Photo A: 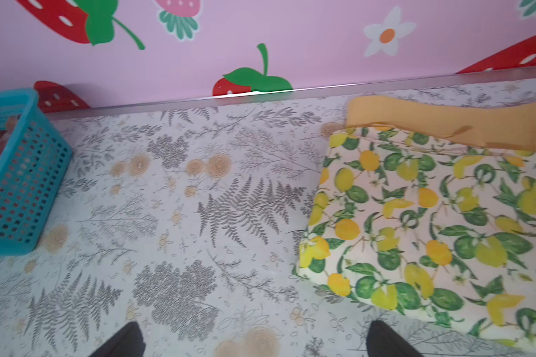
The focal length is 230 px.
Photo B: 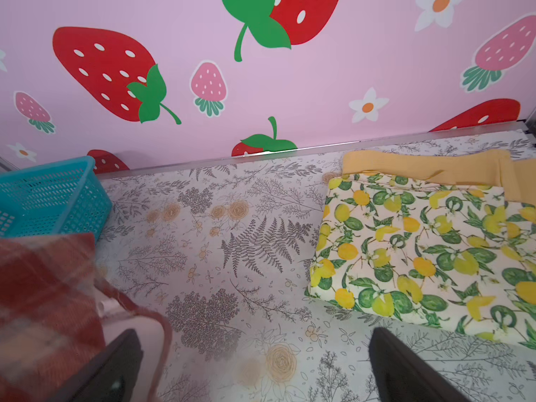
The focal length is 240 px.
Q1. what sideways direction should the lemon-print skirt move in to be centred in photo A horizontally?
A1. left

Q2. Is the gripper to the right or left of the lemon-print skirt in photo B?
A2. left

